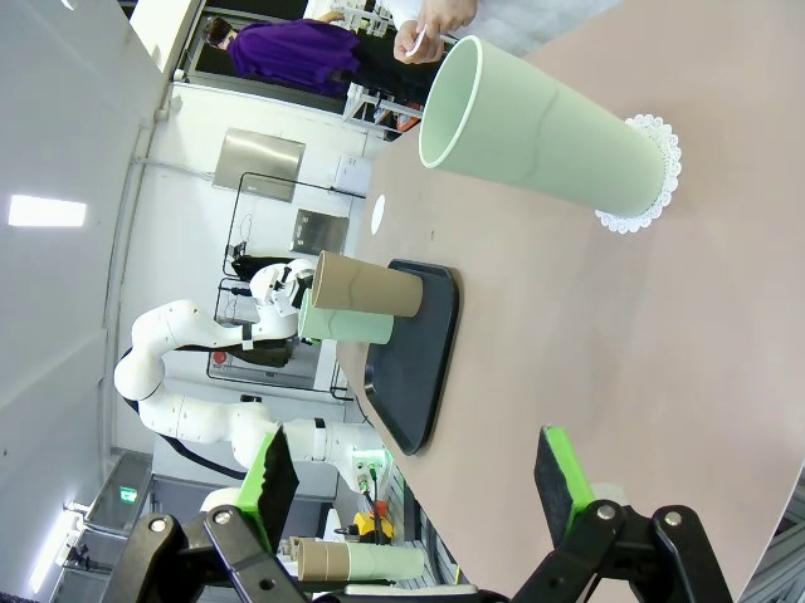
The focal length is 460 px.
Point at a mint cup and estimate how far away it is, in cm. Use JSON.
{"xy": [501, 122], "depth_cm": 22.6}
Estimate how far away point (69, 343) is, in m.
2.874
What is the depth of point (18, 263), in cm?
196.7
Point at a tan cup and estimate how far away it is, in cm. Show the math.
Location: (347, 283)
Endpoints: (314, 279), (422, 289)
Apparent size = sqrt((422 - 314)^2 + (289 - 279)^2) = 108 px
True size ≈ 16.4 cm
Distance from the camera = focal length * true size / apparent size = 460 * 16.4 / 108 = 69.9 cm
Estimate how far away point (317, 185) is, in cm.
435.5
